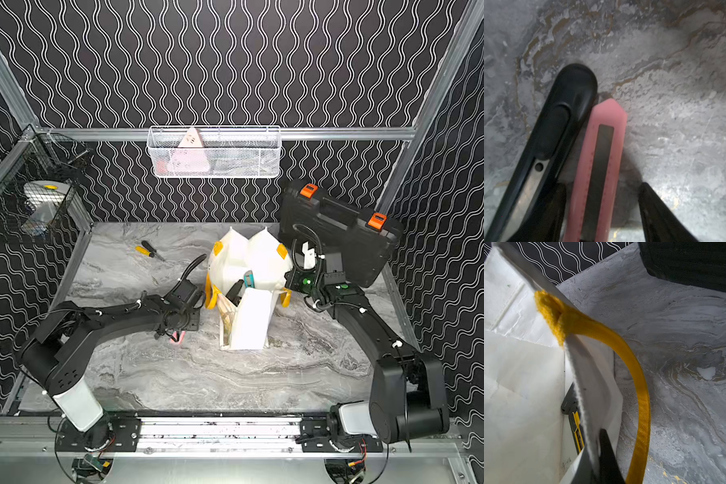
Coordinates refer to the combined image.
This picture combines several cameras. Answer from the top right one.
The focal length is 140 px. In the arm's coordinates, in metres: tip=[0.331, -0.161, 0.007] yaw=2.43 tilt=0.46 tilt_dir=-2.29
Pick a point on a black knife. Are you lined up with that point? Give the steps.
Black knife: pixel (558, 117)
Going straight down, the gripper lands at: (603, 191)
Offset right in the picture: about -0.027 m
Offset up in the picture: about 0.049 m
Picture right, in the arm's axes = (cos(yaw), sin(yaw)) = (cos(2.43), sin(2.43)) = (-0.757, 0.653)
Picture up, in the arm's axes = (-sin(yaw), cos(yaw)) = (-0.653, -0.757)
Move = offset right * picture right + offset up * picture up = -0.027 * (-0.757, 0.653) + 0.049 * (-0.653, -0.757) = (-0.012, -0.055) m
Target = tip + move = (0.331, -0.161) + (-0.012, -0.055) = (0.319, -0.216) m
Length of the move = sqrt((-0.012)^2 + (-0.055)^2) = 0.056 m
Lined up (within 0.02 m)? 0.056 >= 0.02, so no
